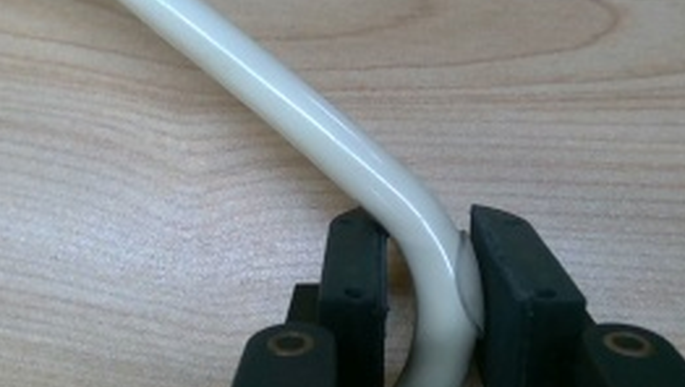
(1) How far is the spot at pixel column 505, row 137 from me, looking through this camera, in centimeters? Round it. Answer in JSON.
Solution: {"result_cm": 12}
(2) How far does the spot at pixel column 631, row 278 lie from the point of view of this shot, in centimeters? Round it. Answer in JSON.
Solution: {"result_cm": 11}
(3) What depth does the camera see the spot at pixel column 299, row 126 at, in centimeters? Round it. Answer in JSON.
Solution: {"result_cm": 9}
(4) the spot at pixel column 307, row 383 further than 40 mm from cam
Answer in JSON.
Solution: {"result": true}
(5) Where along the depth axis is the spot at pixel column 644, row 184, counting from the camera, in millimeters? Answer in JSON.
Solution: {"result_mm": 116}
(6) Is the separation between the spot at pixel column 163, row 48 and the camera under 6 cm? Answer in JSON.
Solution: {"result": false}
